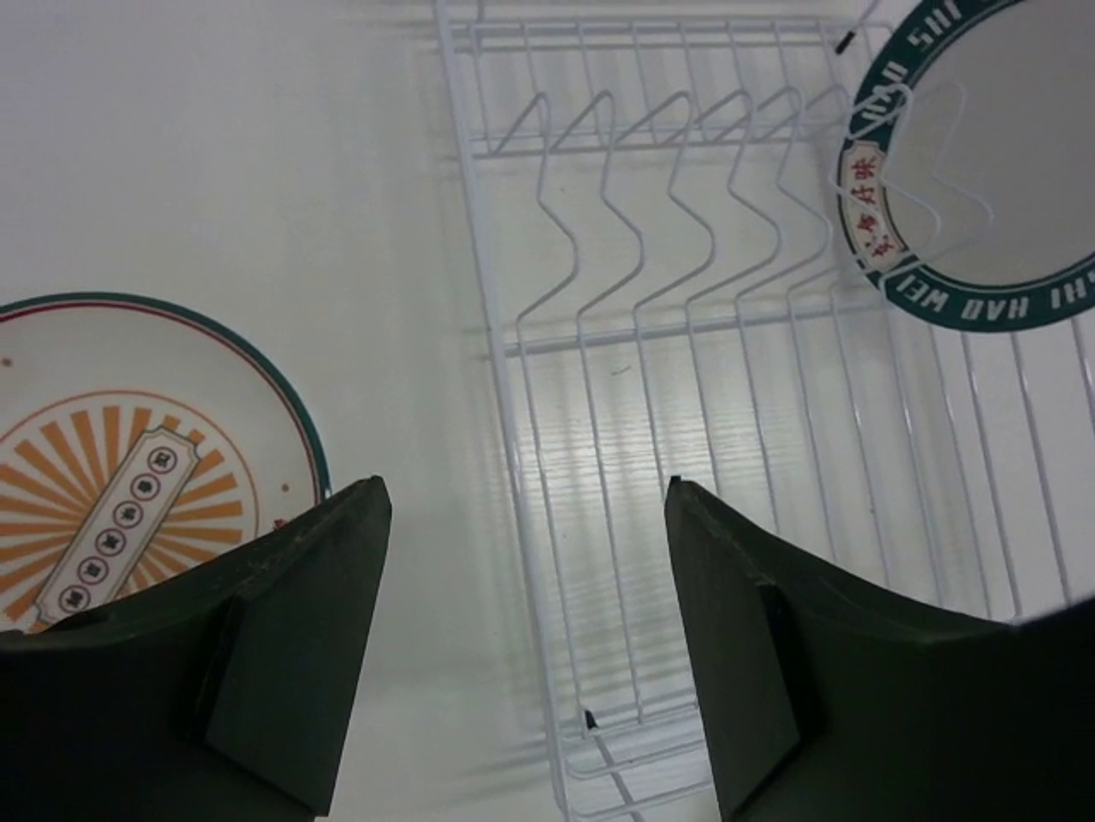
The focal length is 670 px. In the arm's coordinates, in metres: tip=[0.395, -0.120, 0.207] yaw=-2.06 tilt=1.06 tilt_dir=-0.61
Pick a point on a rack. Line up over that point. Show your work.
Rack: at (686, 321)
Where the gripper would land: (457, 517)
Error right in the picture ≈ 0.125 m
Error up in the picture ≈ 0.108 m
Picture right, in the arm's axes = (cos(yaw), sin(yaw)) = (cos(-2.06), sin(-2.06)) = (-0.470, -0.883)
Picture up, in the arm's axes = (-sin(yaw), cos(yaw)) = (0.883, -0.470)
Move = error right × picture right + error up × picture up = 0.125 × (-0.470, -0.883) + 0.108 × (0.883, -0.470) = (0.037, -0.161) m
New position = tip + move = (0.395, -0.120) + (0.037, -0.161) = (0.432, -0.281) m
Distance to move = √(0.037² + (-0.161)²) = 0.165 m
Lined up to begin with (within 0.02 m)? 0.165 ≥ 0.02, so no
